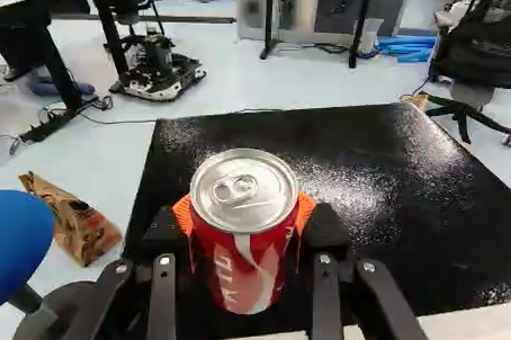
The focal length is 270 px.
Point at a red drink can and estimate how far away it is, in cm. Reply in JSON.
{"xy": [243, 194], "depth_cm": 14.3}
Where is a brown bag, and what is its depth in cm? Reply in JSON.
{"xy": [86, 233], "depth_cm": 99.9}
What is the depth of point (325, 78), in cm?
240.8
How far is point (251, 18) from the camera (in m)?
3.100
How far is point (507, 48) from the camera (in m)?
1.381
